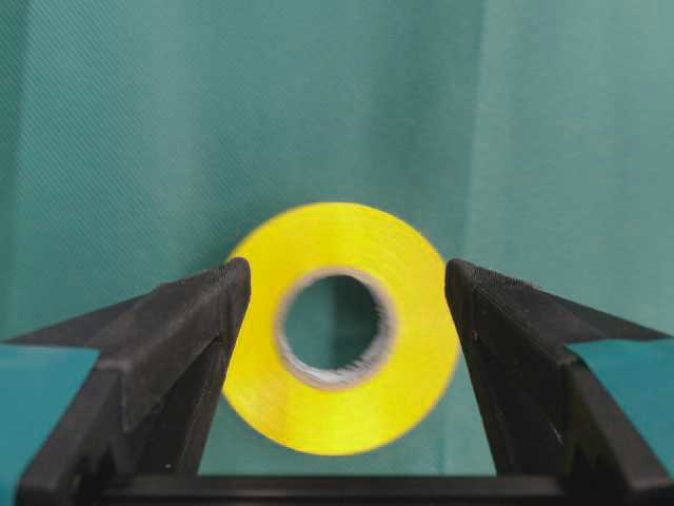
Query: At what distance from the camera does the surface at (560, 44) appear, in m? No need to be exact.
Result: Approximately 0.23 metres.
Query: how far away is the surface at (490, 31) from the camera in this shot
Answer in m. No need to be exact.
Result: The depth is 0.22 metres.
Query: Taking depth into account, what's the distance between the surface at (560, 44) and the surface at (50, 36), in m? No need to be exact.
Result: Approximately 0.17 metres.
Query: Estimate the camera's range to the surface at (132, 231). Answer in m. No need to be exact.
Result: Estimated at 0.21 metres.
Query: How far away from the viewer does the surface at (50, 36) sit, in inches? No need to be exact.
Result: 8 inches.
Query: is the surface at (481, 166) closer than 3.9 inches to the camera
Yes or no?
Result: no
